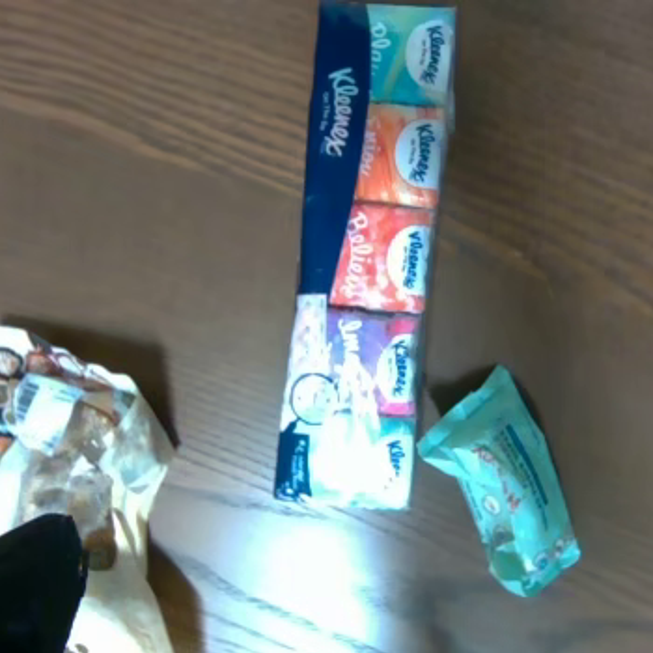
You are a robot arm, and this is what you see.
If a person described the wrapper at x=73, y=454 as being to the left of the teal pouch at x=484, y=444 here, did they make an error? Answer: No.
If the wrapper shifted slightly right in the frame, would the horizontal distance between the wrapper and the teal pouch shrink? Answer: Yes.
